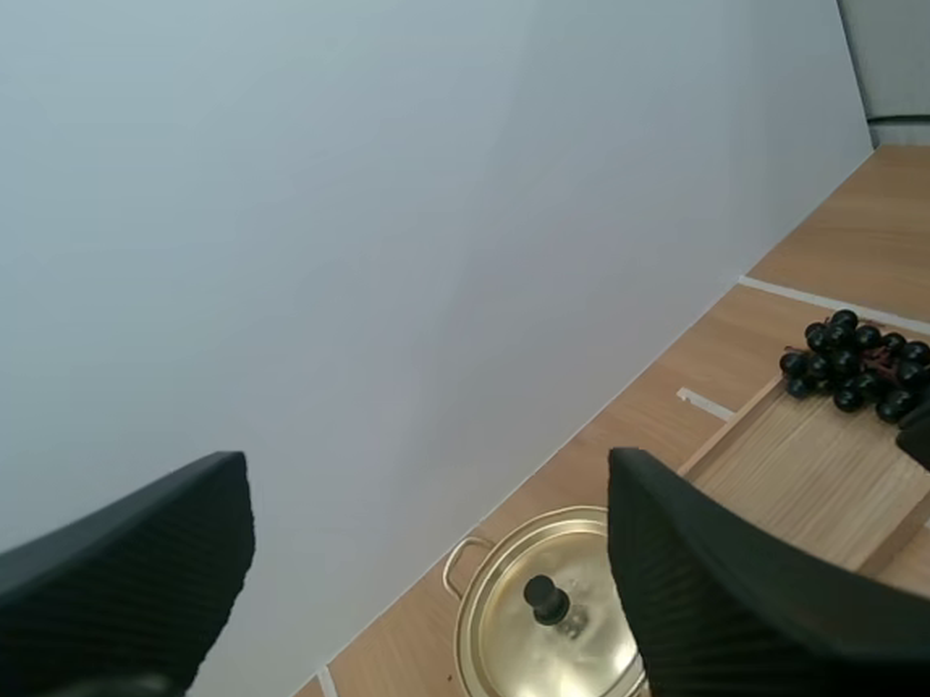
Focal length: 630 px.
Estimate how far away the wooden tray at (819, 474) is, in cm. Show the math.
True size ≈ 15.9 cm
Edge pixels: (738, 414), (909, 538)
Apparent size = √((909 − 738)² + (538 − 414)²) = 211 px
Depth = focal length × true size ÷ apparent size = 630 × 15.9 ÷ 211 = 47.5 cm
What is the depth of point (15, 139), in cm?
39.3
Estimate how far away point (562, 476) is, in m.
0.64
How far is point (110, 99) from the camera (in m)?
0.41
